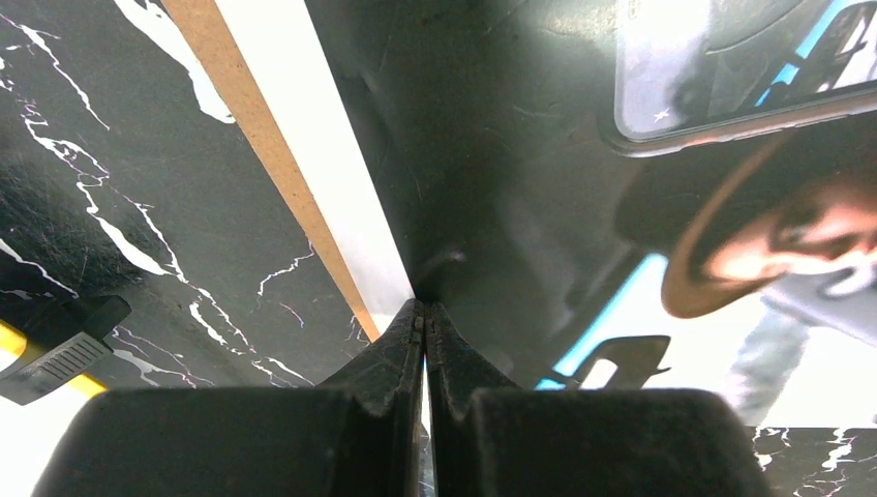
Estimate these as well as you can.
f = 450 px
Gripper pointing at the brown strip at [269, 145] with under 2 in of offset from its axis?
no
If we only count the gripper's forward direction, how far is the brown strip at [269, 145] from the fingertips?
1.1 cm along the approach axis.
